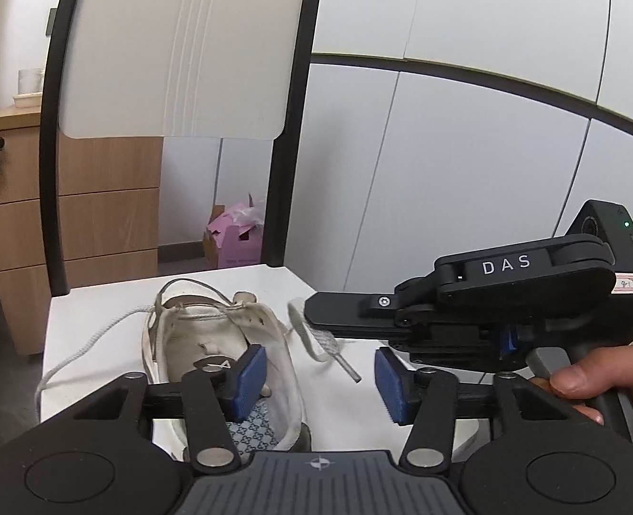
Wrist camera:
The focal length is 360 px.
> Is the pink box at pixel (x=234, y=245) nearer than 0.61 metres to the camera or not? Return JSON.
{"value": false}
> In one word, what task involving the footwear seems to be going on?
Lacing
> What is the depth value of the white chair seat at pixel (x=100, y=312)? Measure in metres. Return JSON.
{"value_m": 0.349}
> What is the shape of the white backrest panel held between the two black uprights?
Rectangular with rounded corners
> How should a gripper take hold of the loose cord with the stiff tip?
Pinch it gently near the tip and avoid yanking it.
